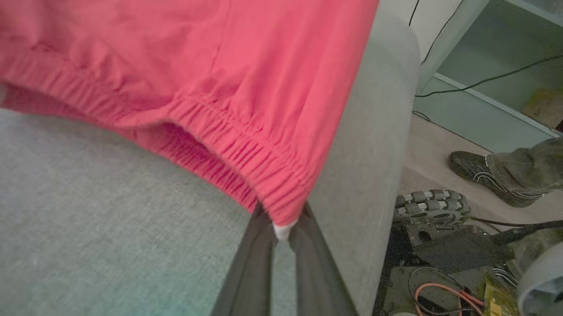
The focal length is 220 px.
Give the depth of the spot at x=181, y=22 relative to the camera. Give it in inches. Tell me briefly. Somewhere near 6.1 inches.
How far away from the viewer does the spot at x=91, y=131 sit in inches? Tell me briefly. Its depth is about 5.1 inches.
Is the distance from the camera to the spot at x=313, y=268 greater than the distance to the spot at x=378, y=256? Reply YES or NO. NO
Compute the depth of the spot at x=460, y=113 in camera coordinates. Give it in inches. Tell me briefly. Roughly 38.8 inches from the viewpoint.
Is the gap between the camera and the spot at x=77, y=130 smaller than 2.6 inches? Reply YES or NO. NO
Estimate the camera's range to the spot at x=52, y=137. Give it in inches. Tell me briefly. 4.8 inches or so.
